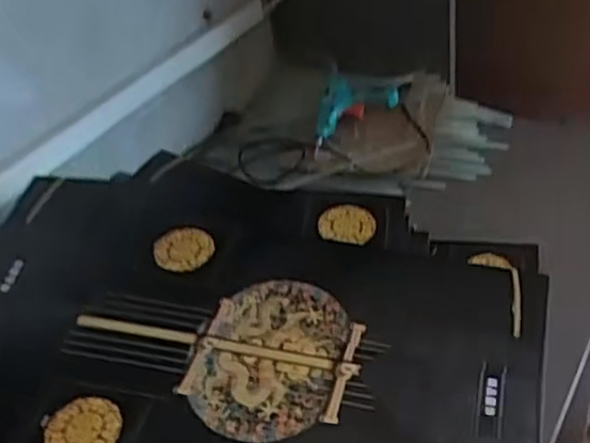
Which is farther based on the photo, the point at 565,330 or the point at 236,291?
the point at 565,330

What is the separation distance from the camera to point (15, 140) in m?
0.863

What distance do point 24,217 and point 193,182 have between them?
0.165m

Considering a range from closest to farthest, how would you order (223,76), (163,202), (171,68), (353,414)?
1. (353,414)
2. (163,202)
3. (171,68)
4. (223,76)

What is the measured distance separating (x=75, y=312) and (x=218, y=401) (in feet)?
0.580

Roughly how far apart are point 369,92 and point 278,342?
0.533 meters

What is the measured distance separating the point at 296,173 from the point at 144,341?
16.82 inches

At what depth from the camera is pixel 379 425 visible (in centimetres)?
56.8

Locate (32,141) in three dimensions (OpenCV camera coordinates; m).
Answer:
(-0.286, -0.088, 0.855)

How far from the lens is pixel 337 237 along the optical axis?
2.360 ft

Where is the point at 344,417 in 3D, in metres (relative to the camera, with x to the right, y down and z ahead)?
(0.037, 0.148, 0.573)

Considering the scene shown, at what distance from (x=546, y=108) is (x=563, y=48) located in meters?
0.188

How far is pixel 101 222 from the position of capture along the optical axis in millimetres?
759

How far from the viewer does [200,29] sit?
3.590 ft

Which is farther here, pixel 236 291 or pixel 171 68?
pixel 171 68

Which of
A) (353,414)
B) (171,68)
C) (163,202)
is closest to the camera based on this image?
(353,414)

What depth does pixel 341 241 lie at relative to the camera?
2.352 feet

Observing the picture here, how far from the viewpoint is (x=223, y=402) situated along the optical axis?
1.927 feet

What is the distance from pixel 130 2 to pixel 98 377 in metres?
0.554

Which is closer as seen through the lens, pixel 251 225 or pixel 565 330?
pixel 251 225

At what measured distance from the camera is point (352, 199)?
2.413 feet

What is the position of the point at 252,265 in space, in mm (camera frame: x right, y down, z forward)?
(-38, 40, 696)

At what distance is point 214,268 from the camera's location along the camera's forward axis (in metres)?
0.716
